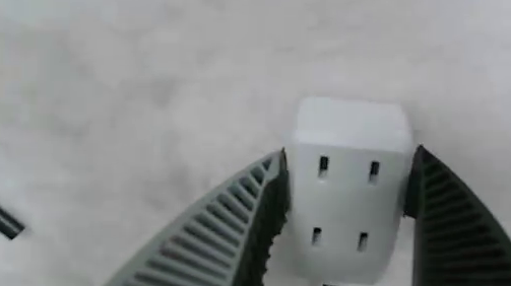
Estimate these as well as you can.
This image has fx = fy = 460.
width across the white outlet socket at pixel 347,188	3 cm
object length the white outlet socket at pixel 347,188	5 cm
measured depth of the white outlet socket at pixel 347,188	11 cm
